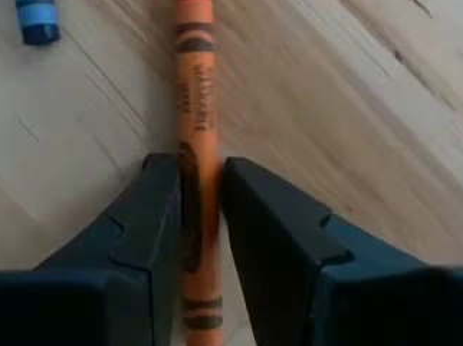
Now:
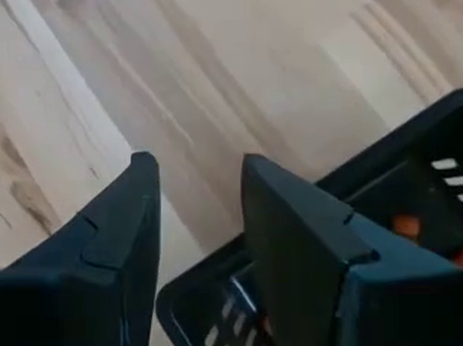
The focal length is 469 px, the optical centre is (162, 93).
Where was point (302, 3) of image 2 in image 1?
hidden
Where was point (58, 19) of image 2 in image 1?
out of view
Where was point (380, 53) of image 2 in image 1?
out of view
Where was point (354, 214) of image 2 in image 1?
on the gripper
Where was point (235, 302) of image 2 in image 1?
out of view
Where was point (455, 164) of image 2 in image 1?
out of view
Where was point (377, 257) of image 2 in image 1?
on the gripper
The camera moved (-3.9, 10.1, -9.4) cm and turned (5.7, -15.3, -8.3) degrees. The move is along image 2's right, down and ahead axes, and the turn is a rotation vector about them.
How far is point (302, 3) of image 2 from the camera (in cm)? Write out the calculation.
In image 1: hidden, so can't triangulate
Depth: about 19.4 cm
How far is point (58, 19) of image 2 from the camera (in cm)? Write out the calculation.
In image 1: out of view, so can't triangulate
Depth: about 21.6 cm
